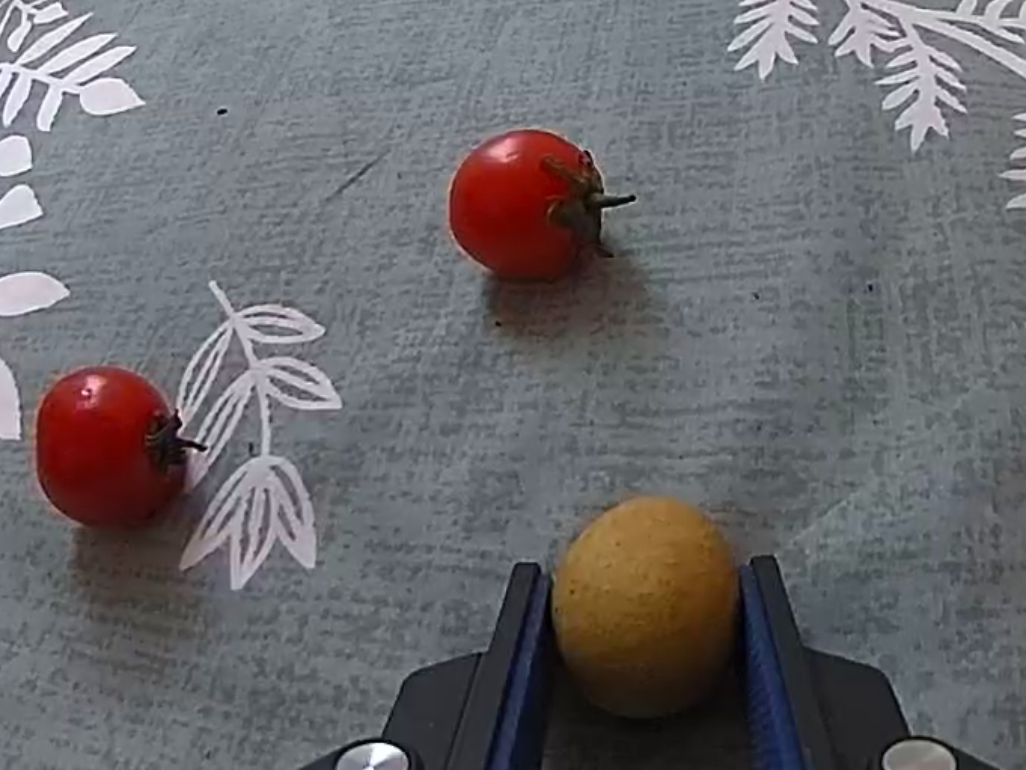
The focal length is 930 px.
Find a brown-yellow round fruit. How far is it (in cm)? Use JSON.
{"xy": [648, 573], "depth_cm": 11.0}
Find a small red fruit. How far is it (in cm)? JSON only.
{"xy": [531, 199], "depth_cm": 15.8}
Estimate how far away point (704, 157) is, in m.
0.185
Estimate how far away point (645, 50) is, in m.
0.212
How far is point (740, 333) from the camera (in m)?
0.154
